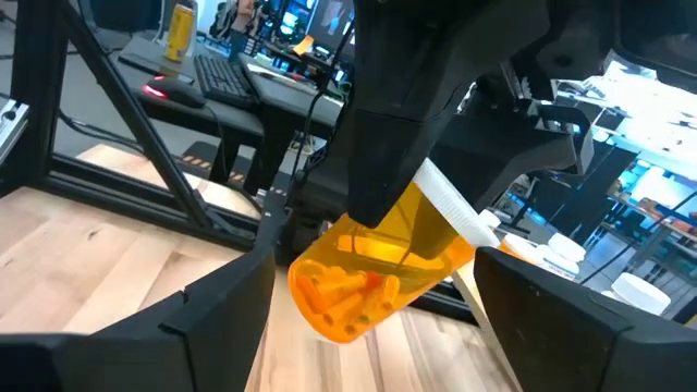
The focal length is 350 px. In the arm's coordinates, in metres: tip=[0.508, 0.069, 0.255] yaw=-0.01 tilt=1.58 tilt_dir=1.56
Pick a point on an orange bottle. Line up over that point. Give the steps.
Orange bottle: at (375, 271)
Spot straight below the gripper: (380, 257)
Error right in the image ≈ 0.006 m
Error up in the image ≈ 0.015 m, after correcting for the viewing angle (in raw pixels, the point is below the landing spot)
Image right, in the arm's axes = (cos(yaw), sin(yaw)) = (cos(-0.01), sin(-0.01)) = (1.000, -0.010)
Image up, in the arm's axes = (-sin(yaw), cos(yaw)) = (0.010, 1.000)
Move = error right * image right + error up * image up = 0.006 * (1.000, -0.010) + 0.015 * (0.010, 1.000) = (0.006, 0.015) m
Goal = tip + move = (0.508, 0.069) + (0.006, 0.015) = (0.514, 0.084) m
Distance to move = sqrt(0.006^2 + 0.015^2) = 0.016 m
Lined up before moving (within 0.02 m)? 0.016 < 0.02, so yes
